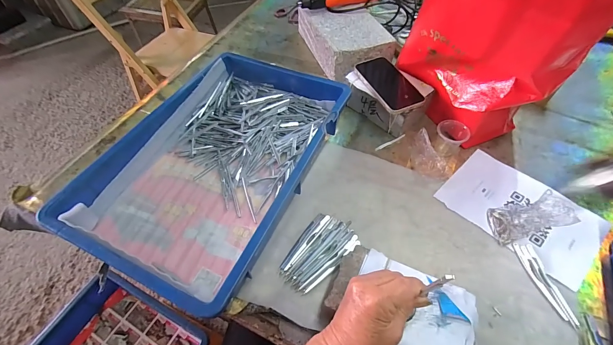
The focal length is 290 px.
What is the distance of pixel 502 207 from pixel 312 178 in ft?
0.985

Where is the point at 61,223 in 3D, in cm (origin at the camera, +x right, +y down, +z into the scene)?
(-30.7, 6.4, 36.3)

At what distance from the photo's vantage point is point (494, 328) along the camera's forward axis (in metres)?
0.357

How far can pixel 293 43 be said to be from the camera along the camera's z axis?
73.4cm

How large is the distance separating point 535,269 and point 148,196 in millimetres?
579

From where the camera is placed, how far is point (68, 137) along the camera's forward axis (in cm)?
115.8

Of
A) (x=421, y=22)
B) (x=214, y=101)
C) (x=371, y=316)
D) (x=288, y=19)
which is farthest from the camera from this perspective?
(x=288, y=19)

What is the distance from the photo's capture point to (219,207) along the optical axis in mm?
455

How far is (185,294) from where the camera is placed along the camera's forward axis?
12.41 inches

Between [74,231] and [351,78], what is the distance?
49.1 centimetres

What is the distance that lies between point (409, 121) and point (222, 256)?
41.5cm

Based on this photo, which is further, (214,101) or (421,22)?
(214,101)

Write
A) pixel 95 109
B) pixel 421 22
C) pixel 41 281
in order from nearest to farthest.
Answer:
pixel 421 22 < pixel 41 281 < pixel 95 109

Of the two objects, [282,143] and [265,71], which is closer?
[282,143]

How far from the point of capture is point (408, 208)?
1.511 ft

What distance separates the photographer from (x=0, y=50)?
1.391 metres

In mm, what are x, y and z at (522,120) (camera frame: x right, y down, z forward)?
(431, -104, 577)

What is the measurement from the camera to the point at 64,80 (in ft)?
4.291

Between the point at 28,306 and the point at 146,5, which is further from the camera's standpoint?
the point at 146,5

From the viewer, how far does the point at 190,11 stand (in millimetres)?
1230

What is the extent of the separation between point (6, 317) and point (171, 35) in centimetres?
104.1

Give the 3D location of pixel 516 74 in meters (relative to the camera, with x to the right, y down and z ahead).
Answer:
(0.297, -0.138, 0.409)

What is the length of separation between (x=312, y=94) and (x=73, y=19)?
5.180 ft
